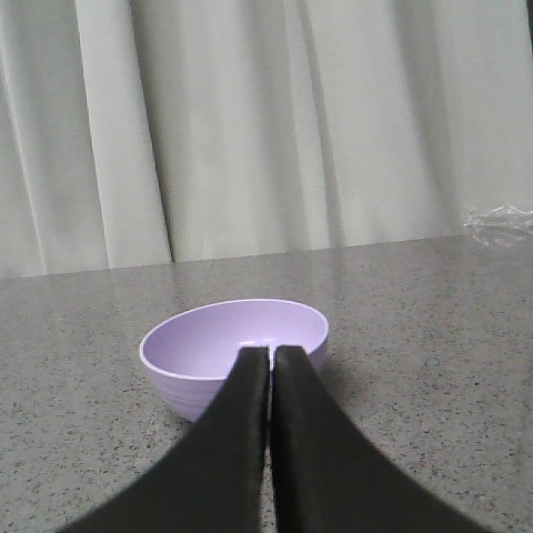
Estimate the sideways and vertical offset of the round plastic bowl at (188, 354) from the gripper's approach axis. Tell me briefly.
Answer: The gripper should go 2.5 inches left and 6.3 inches down.
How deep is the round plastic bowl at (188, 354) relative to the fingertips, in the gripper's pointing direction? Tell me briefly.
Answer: 10.6 inches forward.
